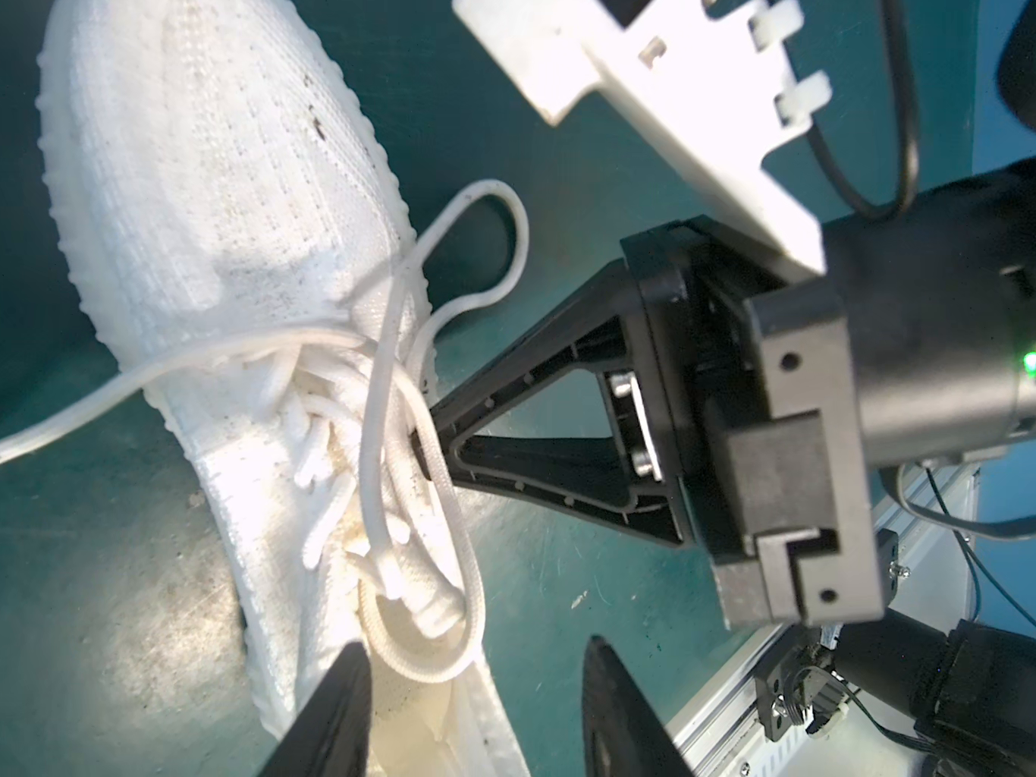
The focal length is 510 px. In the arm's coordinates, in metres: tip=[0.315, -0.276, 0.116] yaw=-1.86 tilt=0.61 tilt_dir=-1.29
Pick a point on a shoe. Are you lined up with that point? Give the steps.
Shoe: pixel (229, 209)
Going straight down, the gripper lands at: (392, 559)
Gap right in the picture ≈ -0.027 m
Gap up in the picture ≈ 0.081 m
Picture right, in the arm's axes = (cos(yaw), sin(yaw)) = (cos(-1.86), sin(-1.86)) = (-0.285, -0.958)
Picture up, in the arm's axes = (-sin(yaw), cos(yaw)) = (0.958, -0.285)
Move = gap right × picture right + gap up × picture up = -0.027 × (-0.285, -0.958) + 0.081 × (0.958, -0.285) = (0.085, 0.003) m
New position = tip + move = (0.315, -0.276) + (0.085, 0.003) = (0.400, -0.273) m
Distance to move = √(0.085² + 0.003²) = 0.085 m
Lined up (within 0.02 m)? 0.085 ≥ 0.02, so no
